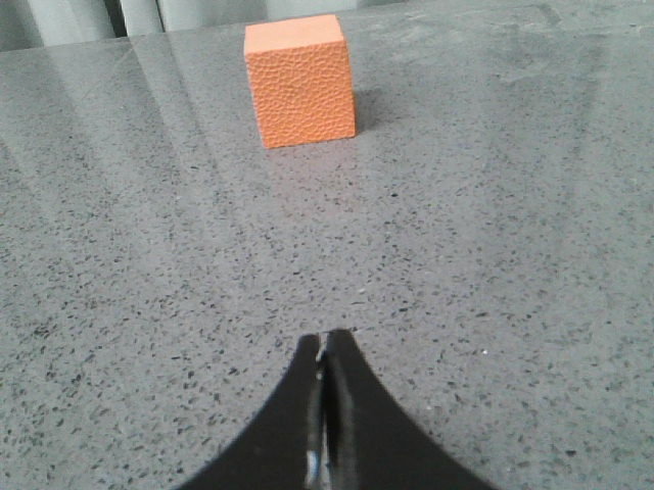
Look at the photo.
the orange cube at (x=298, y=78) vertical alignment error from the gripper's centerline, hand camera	up 52 mm
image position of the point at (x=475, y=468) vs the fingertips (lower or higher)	lower
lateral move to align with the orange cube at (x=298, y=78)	left 19 mm
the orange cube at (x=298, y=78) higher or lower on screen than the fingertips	higher
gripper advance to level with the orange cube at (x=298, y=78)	208 mm
